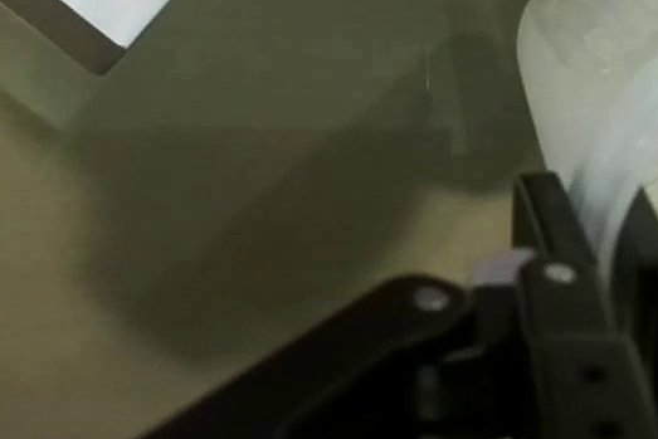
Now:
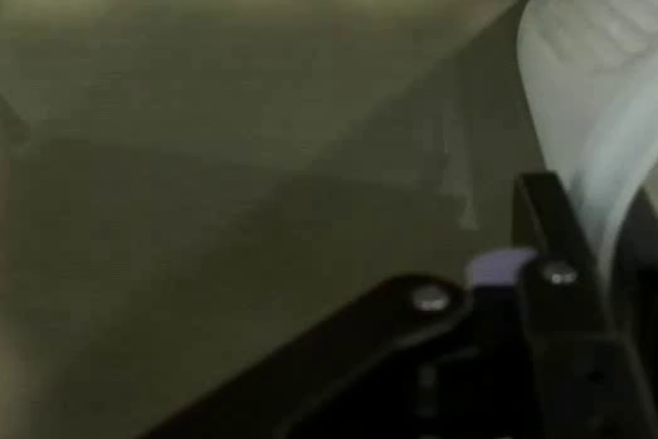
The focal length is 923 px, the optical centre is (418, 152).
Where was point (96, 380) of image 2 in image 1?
[137, 375]
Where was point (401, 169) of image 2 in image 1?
[334, 187]
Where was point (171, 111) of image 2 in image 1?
[147, 173]
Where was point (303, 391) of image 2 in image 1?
on the gripper
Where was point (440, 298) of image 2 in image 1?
on the gripper
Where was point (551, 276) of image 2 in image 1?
on the gripper
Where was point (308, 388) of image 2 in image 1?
on the gripper
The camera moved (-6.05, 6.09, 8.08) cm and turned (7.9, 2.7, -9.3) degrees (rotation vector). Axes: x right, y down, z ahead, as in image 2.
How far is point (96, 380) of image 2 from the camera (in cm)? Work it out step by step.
Match in image 1: (137, 375)
Lens distortion: small
Corrected for the turn = (137, 375) rotated by (-7.9, -2.7, 9.3) degrees = (31, 464)
Parallax in y = 464 - 380 = 84 px
Pixels from centre = 464 - 152 = 312 px
Depth = (focal length × move down - pixels from centre × move ahead) / parallax = (923 × 6.09 - 312 × 8.08) / 84 = (5621.07 - 2520.96) / 84 = 3100.11 / 84 = 36.9 cm
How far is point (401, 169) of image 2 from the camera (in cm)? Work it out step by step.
Match in image 1: (334, 187)
Lens distortion: small
Corrected for the turn = (334, 187) rotated by (-7.9, -2.7, 9.3) degrees = (273, 298)
Parallax in y = 298 - 169 = 129 px
Pixels from centre = 298 - 152 = 146 px
Depth = (focal length × move down - pixels from centre × move ahead) / parallax = (923 × 6.09 - 146 × 8.08) / 129 = (5621.07 - 1179.68) / 129 = 4441.39 / 129 = 34.4 cm
